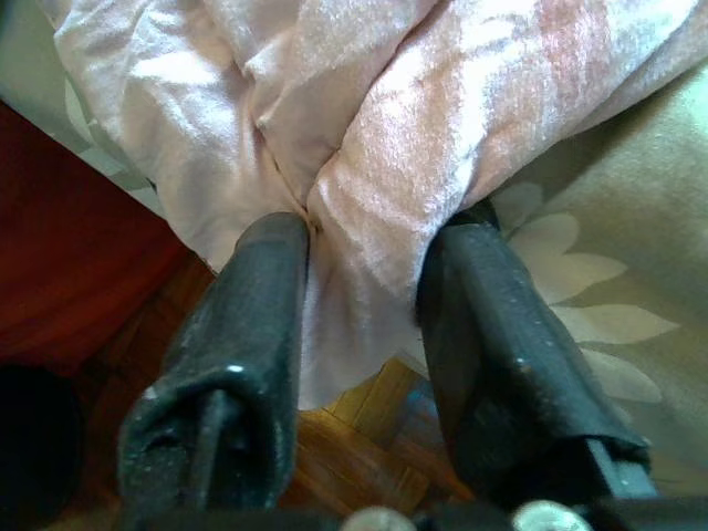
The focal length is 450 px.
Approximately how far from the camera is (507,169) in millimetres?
72

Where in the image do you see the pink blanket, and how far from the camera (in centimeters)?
(365, 145), 7.6 centimeters

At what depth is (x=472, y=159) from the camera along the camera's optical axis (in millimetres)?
71

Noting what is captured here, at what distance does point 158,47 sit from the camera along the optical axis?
11.1 centimetres

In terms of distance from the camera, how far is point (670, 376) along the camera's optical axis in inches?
3.63

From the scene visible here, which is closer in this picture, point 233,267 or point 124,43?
point 233,267

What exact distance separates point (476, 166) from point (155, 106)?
0.267 feet

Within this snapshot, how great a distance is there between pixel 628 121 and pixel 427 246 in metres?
0.04

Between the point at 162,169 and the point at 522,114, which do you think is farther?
the point at 162,169

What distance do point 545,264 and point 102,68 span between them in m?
0.12

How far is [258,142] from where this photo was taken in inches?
4.11

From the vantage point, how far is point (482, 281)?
6.2cm

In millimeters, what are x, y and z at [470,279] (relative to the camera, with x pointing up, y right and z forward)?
(-3, 17, 63)

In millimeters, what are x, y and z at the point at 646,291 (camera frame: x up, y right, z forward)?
(-6, 59, 86)

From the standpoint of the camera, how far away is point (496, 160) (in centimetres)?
7.2

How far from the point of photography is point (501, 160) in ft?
0.23

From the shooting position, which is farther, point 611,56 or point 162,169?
point 162,169

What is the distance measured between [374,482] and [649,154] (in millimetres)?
480
